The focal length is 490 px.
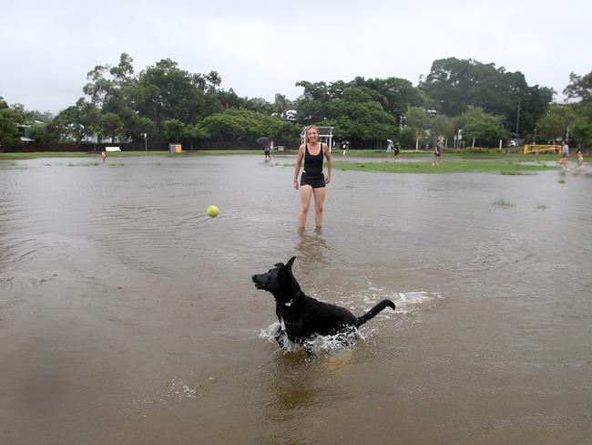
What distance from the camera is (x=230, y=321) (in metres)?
4.54

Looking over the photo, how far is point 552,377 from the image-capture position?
138 inches

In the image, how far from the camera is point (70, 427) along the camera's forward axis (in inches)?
114

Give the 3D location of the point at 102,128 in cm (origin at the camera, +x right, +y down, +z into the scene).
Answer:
(-2452, -1194, 6269)

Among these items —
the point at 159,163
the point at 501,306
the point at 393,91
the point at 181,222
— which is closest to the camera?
the point at 501,306

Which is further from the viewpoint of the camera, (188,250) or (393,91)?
(393,91)

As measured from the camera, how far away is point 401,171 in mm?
25234

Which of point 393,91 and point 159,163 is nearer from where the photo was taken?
point 159,163

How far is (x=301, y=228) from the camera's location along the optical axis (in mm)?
8930

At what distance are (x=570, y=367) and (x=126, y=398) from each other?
3167mm

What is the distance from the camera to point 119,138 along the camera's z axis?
6819 cm

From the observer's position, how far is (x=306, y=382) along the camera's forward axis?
11.4 ft

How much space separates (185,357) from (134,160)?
40738 mm

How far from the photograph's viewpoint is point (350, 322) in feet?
13.4

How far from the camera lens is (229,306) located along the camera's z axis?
16.2 ft

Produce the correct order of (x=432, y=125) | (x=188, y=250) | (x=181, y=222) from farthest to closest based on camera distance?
(x=432, y=125) → (x=181, y=222) → (x=188, y=250)

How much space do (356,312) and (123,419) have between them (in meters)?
2.50

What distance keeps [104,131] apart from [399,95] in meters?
45.1

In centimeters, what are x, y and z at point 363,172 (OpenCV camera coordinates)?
(346, -253, 2520)

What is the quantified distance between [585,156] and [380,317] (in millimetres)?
55655

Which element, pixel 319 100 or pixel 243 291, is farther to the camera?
pixel 319 100

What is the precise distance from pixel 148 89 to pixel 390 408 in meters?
74.7

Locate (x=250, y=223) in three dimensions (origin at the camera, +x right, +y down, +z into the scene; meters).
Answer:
(-0.88, 0.03, 9.64)
